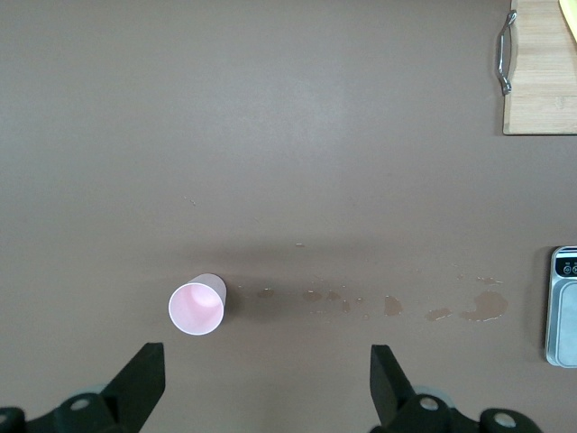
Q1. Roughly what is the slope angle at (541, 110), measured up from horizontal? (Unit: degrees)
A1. around 1°

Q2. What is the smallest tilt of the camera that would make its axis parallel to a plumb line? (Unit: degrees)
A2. around 7°

